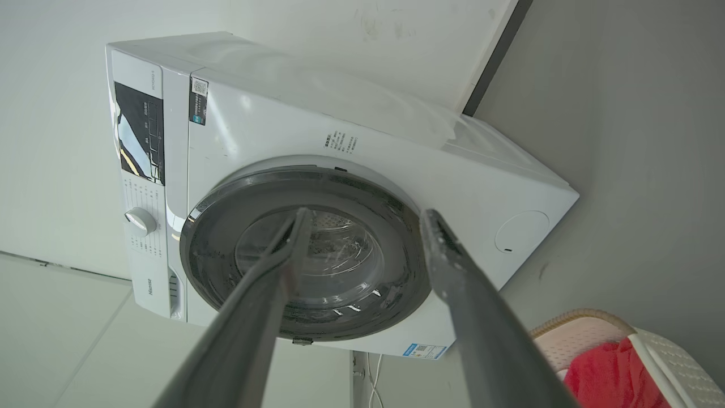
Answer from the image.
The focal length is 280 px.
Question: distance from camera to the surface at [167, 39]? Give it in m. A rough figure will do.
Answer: 0.47

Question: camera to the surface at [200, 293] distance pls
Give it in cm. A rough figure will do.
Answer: 56

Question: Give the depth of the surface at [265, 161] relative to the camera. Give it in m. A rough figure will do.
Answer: 0.44

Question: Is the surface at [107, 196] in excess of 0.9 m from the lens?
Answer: Yep.

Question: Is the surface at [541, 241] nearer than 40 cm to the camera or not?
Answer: Nope.

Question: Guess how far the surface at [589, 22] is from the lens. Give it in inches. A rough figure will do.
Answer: 25

